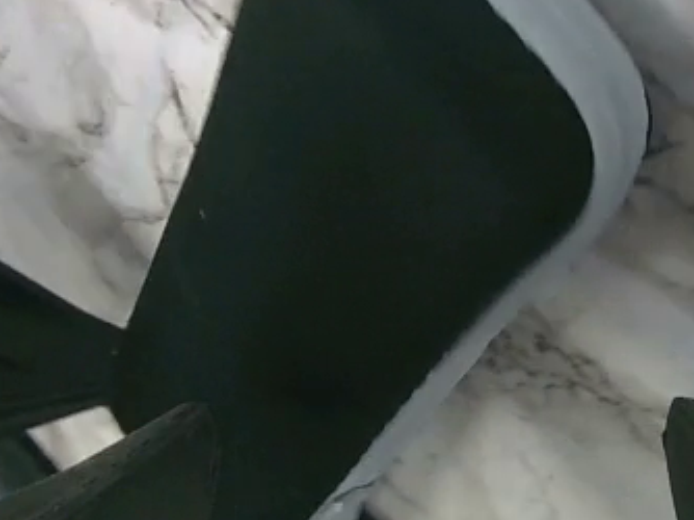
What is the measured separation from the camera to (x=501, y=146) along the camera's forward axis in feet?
0.398

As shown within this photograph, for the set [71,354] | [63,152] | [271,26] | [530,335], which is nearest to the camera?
[271,26]

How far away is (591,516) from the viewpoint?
0.636 ft

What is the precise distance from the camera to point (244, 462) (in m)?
0.198

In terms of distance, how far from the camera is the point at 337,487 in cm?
19.0

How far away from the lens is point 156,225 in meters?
0.280

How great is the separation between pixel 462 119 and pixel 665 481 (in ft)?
0.339

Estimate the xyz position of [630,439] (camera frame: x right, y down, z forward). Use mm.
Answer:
(65, 41, 178)

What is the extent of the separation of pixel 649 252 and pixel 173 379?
0.382 ft

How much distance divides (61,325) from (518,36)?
185 mm

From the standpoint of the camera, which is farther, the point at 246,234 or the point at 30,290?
the point at 30,290

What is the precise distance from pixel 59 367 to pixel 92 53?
0.097 m

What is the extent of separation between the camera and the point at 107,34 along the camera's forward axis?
0.857ft

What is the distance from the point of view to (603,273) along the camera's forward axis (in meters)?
0.168

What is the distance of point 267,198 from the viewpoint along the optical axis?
157mm

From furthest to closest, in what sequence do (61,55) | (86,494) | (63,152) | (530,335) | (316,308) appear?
1. (63,152)
2. (61,55)
3. (530,335)
4. (316,308)
5. (86,494)

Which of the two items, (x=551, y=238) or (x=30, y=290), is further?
(x=30, y=290)

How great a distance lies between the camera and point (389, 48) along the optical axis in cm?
12.7

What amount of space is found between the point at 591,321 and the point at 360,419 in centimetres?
5.5

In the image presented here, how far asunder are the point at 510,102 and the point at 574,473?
11.0 centimetres

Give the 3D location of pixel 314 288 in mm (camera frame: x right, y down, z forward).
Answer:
(-6, 5, 158)

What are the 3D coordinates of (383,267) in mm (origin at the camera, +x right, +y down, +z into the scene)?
(7, 1, 145)

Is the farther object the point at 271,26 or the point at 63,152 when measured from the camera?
the point at 63,152
